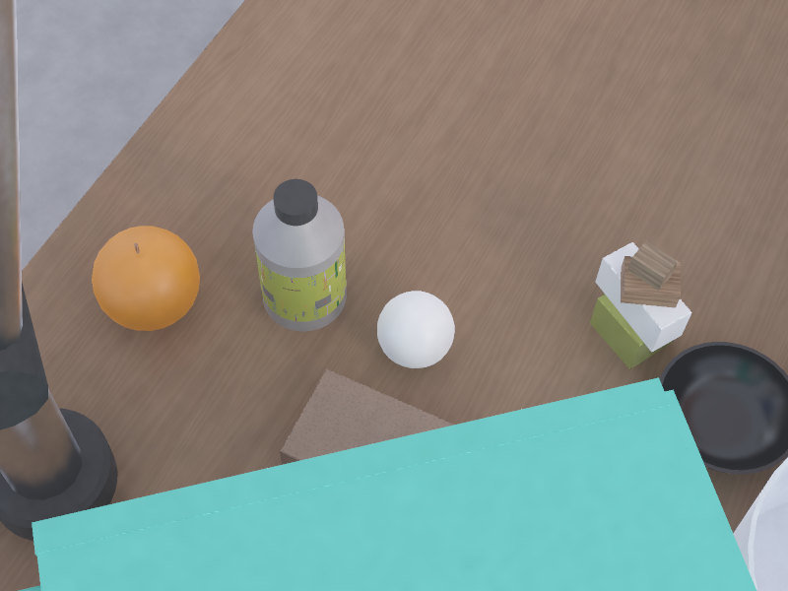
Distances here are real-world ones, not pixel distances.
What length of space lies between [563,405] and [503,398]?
0.462 metres

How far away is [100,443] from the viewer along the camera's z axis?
2.699 feet

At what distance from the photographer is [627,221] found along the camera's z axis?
96.6 centimetres

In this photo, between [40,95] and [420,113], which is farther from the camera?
[40,95]

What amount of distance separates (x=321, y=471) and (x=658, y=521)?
0.115 m

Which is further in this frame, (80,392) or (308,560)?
(80,392)

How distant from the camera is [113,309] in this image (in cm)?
86.4

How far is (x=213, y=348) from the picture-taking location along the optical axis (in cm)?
90.1

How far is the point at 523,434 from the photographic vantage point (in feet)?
1.370

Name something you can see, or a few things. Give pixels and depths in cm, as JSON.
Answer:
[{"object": "ball", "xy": [416, 329], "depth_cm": 85.1}, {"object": "bottle", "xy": [300, 257], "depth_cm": 82.9}]

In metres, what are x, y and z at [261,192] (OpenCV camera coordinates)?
(-0.107, -0.084, 0.975)

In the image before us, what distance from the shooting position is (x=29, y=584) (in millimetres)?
807

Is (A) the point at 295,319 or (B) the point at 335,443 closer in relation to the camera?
(B) the point at 335,443

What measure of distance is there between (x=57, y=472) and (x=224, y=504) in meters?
0.414

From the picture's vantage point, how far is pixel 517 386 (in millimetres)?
889

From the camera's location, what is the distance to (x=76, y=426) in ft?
2.720

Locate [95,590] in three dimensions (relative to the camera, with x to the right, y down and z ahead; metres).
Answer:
(-0.096, 0.095, 0.388)

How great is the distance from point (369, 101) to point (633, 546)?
0.681 metres
